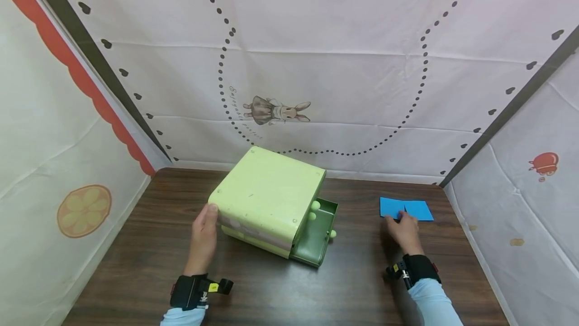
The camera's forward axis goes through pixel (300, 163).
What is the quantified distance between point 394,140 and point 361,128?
11.3 centimetres

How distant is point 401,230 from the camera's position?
546 millimetres

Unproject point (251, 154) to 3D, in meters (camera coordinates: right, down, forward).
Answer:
(-0.116, -0.023, 0.519)

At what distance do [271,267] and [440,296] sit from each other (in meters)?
0.375

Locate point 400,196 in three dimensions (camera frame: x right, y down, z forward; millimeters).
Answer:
(335, 123, 739)

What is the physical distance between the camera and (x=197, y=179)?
2.475 feet

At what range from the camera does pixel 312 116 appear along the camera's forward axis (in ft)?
1.923

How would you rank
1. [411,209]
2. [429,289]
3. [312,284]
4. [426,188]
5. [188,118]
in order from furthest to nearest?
[426,188]
[411,209]
[188,118]
[312,284]
[429,289]

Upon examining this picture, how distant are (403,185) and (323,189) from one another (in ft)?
0.954

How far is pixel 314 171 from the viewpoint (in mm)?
508

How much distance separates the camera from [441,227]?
65.4cm

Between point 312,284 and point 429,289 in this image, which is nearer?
point 429,289

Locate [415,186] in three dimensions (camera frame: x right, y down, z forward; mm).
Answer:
(404, 93, 780)

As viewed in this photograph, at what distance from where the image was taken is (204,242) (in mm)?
433

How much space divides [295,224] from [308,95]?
0.338 meters

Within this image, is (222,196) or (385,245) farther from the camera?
(385,245)

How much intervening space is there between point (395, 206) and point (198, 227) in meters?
0.563

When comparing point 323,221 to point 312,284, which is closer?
point 312,284

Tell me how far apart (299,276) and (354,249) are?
0.556ft

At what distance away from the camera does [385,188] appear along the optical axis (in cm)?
77.1

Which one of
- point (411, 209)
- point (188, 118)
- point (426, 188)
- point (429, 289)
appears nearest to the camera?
point (429, 289)

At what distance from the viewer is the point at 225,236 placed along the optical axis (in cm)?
62.6

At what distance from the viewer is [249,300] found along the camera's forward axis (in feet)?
1.682
